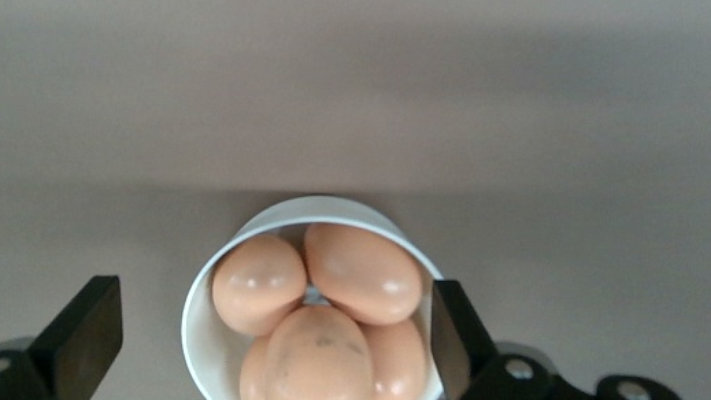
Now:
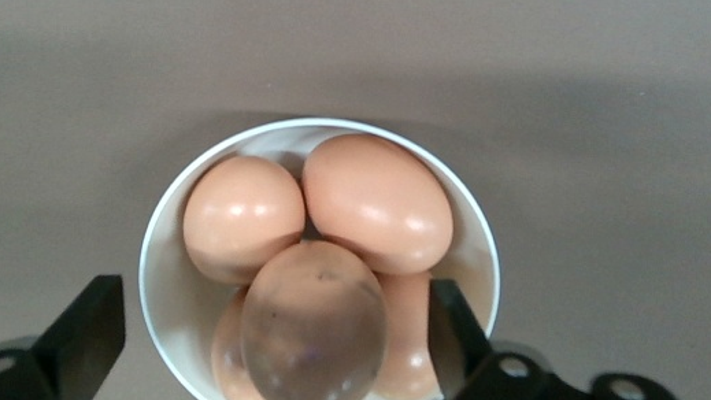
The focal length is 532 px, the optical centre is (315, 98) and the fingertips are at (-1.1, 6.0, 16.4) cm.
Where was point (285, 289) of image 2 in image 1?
[293, 353]
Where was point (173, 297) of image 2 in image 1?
[207, 344]
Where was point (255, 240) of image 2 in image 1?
[269, 305]
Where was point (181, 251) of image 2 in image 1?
[212, 310]
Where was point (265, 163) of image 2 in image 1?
[274, 243]
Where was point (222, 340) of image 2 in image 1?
[247, 378]
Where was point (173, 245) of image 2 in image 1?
[206, 306]
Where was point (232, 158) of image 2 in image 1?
[247, 241]
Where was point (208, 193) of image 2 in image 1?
[231, 269]
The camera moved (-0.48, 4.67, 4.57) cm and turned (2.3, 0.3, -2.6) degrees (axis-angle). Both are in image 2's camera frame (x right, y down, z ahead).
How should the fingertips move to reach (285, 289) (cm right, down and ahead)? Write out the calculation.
Same point in image 1: (293, 353)
Lens distortion: small
With the camera's turn undone = (293, 353) rotated by (-2.3, -0.3, 2.6) degrees = (277, 379)
Parallax in y = 379 - 289 = 90 px
Pixels from centre = 379 - 98 = 281 px
Depth = (focal length * move down - pixels from centre * move ahead) / parallax = (532 * 4.67 - 281 * 4.57) / 90 = (2484.44 - 1284.17) / 90 = 1200.27 / 90 = 13.3 cm
Right of the camera = (x - centre x) * depth / focal length = (285 - 315) * 13.3 / 532 = -0.8 cm
Down from the camera = (y - centre y) * depth / focal length = (289 - 98) * 13.3 / 532 = 4.8 cm
Offset = (right, down, depth) - fingertips = (-0.8, 4.8, 13.3) - (-1.1, 6.0, 16.4) = (0.3, -1.2, -3.1) cm
Between the fingers? maybe
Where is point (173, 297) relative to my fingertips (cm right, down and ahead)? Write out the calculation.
Same point in image 1: (207, 344)
Lens distortion: small
With the camera's turn undone = (207, 344) rotated by (-2.3, -0.3, 2.6) degrees = (190, 365)
Parallax in y = 365 - 297 = 68 px
Pixels from centre = 365 - 98 = 267 px
Depth = (focal length * move down - pixels from centre * move ahead) / parallax = (532 * 4.67 - 267 * 4.57) / 68 = (2484.44 - 1220.19) / 68 = 1264.25 / 68 = 18.6 cm
Right of the camera = (x - centre x) * depth / focal length = (173 - 315) * 18.6 / 532 = -5.0 cm
Down from the camera = (y - centre y) * depth / focal length = (297 - 98) * 18.6 / 532 = 7.0 cm
Offset = (right, down, depth) - fingertips = (-5.0, 7.0, 18.6) - (-1.1, 6.0, 16.4) = (-3.9, 1.0, 2.2) cm
Between the fingers? no
